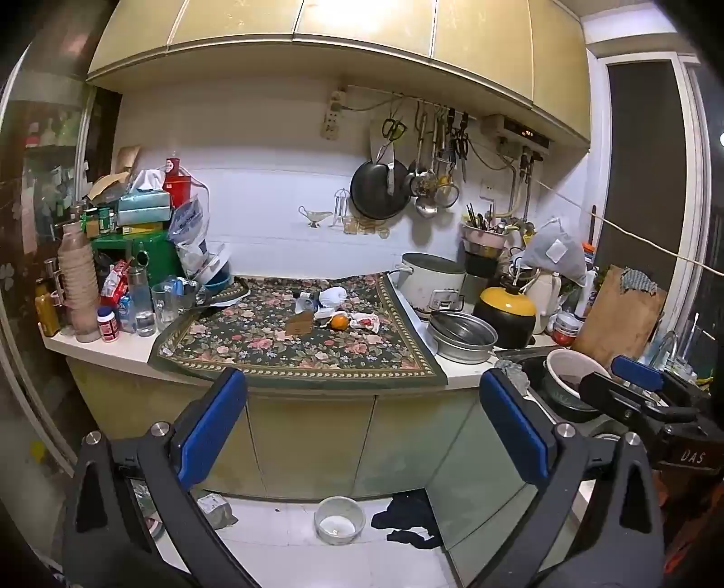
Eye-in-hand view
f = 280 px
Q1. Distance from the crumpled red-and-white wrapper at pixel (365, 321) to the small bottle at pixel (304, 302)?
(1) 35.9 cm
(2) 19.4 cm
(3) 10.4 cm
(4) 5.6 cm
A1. (2)

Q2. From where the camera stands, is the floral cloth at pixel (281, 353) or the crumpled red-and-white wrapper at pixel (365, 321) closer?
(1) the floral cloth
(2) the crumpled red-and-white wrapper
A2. (1)

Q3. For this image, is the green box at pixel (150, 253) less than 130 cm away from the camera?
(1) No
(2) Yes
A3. (2)

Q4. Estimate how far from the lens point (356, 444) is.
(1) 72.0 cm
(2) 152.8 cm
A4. (1)

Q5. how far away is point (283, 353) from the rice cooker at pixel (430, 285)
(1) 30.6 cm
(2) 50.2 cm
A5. (2)

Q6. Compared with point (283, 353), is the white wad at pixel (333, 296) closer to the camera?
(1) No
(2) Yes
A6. (1)

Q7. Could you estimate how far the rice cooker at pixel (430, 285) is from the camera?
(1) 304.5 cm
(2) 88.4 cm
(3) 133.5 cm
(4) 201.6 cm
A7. (2)

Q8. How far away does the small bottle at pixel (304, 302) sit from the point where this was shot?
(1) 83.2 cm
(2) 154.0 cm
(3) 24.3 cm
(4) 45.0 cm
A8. (1)

